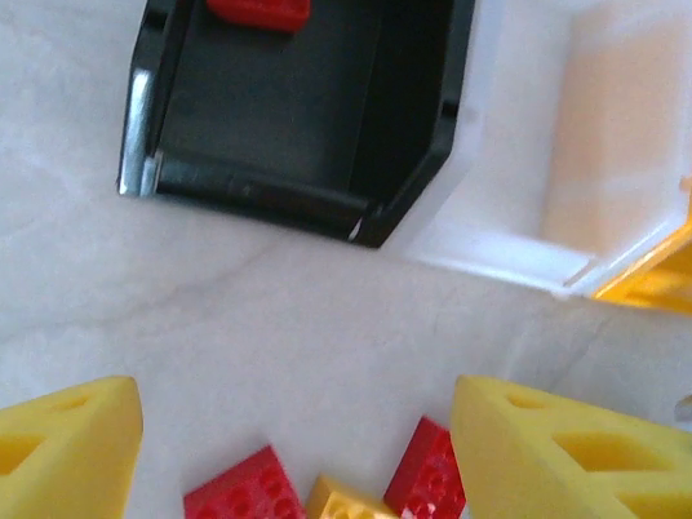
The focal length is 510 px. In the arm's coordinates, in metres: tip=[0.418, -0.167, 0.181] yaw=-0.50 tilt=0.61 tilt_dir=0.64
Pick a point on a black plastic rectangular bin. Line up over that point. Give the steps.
Black plastic rectangular bin: pixel (261, 194)
Spot straight below the gripper: (201, 314)
Gap right in the picture ≈ 0.020 m
Gap up in the picture ≈ 0.054 m
Picture right, in the arm's axes = (cos(yaw), sin(yaw)) = (cos(-0.50), sin(-0.50)) = (0.878, -0.479)
Picture up, in the arm's axes = (-sin(yaw), cos(yaw)) = (0.479, 0.878)
Move = gap right · picture right + gap up · picture up = 0.020 · (0.878, -0.479) + 0.054 · (0.479, 0.878) = (0.043, 0.038) m
Target = tip + move = (0.418, -0.167) + (0.043, 0.038) = (0.461, -0.129) m
Length of the move = √(0.043² + 0.038²) = 0.057 m
Lined up already (within 0.02 m)? 0.057 ≥ 0.02, so no
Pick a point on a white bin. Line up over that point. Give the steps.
White bin: pixel (505, 221)
Spot straight below the gripper: (201, 314)
Gap right in the picture ≈ 0.169 m
Gap up in the picture ≈ 0.047 m
Picture right, in the arm's axes = (cos(yaw), sin(yaw)) = (cos(-0.50), sin(-0.50)) = (0.878, -0.479)
Picture up, in the arm's axes = (-sin(yaw), cos(yaw)) = (0.479, 0.878)
Move = gap right · picture right + gap up · picture up = 0.169 · (0.878, -0.479) + 0.047 · (0.479, 0.878) = (0.171, -0.040) m
Target = tip + move = (0.418, -0.167) + (0.171, -0.040) = (0.589, -0.207) m
Length of the move = √(0.171² + (-0.040)²) = 0.176 m
Lined up already (within 0.02 m)? 0.176 ≥ 0.02, so no
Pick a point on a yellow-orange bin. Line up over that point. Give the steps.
Yellow-orange bin: pixel (669, 280)
Spot straight below the gripper: (201, 314)
Gap right in the picture ≈ 0.234 m
Gap up in the picture ≈ 0.013 m
Picture right, in the arm's axes = (cos(yaw), sin(yaw)) = (cos(-0.50), sin(-0.50)) = (0.878, -0.479)
Picture up, in the arm's axes = (-sin(yaw), cos(yaw)) = (0.479, 0.878)
Move = gap right · picture right + gap up · picture up = 0.234 · (0.878, -0.479) + 0.013 · (0.479, 0.878) = (0.212, -0.101) m
Target = tip + move = (0.418, -0.167) + (0.212, -0.101) = (0.630, -0.268) m
Length of the move = √(0.212² + (-0.101)²) = 0.235 m
Lined up already (within 0.02 m)? 0.235 ≥ 0.02, so no
